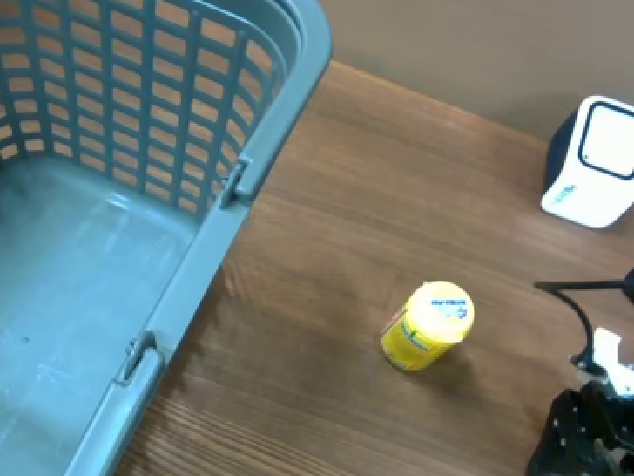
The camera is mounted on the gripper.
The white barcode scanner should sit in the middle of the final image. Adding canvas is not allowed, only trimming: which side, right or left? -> Left.
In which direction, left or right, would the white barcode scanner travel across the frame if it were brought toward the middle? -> Left.
